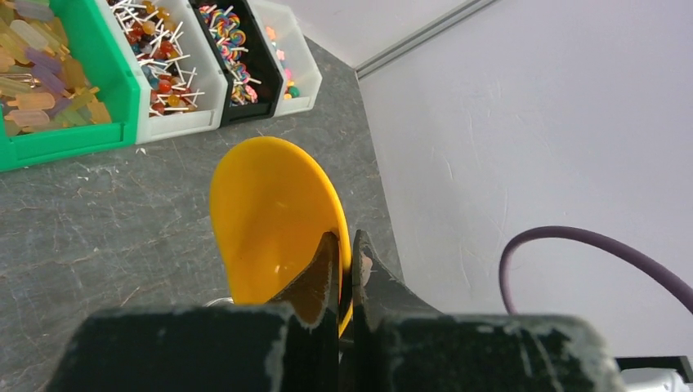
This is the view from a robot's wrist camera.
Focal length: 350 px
Q: Which of the two, point (392, 186) or point (533, 182), is further from the camera?
A: point (392, 186)
Q: Check: point (153, 64) nearer than 0.8 metres to camera?
A: yes
Q: How far is it from point (596, 210) over to point (522, 228)?
A: ~0.138 metres
Q: At what distance from the camera does point (503, 112) appear?
A: ~0.792 metres
Q: Roughly how far is point (503, 112) from point (392, 186) in the actual scene?
A: ~0.317 metres
